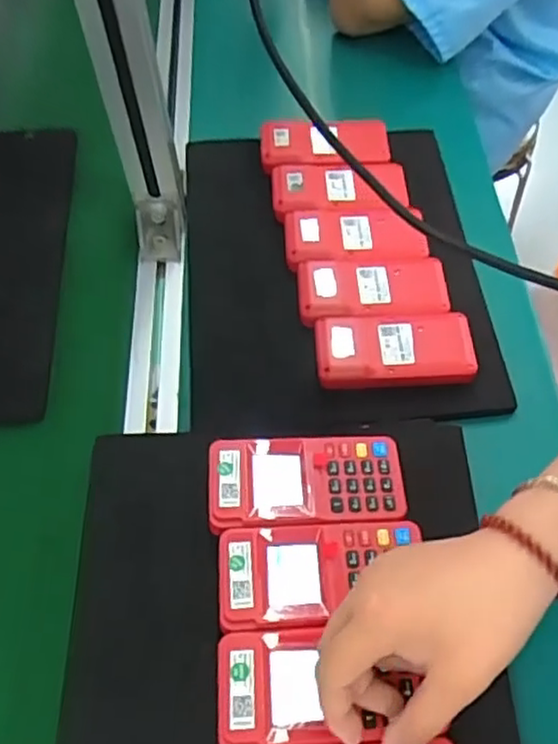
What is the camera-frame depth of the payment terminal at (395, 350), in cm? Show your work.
Edge pixels: (316, 355), (474, 347)
Physical size parallel to the image plane: about 12.6 cm
Size in the image = sqrt((474 - 316)^2 + (355 - 347)^2) = 158 px
Focal length: about 670 px
Distance = focal length * physical size / size in the image = 670 * 12.6 / 158 = 53.4 cm
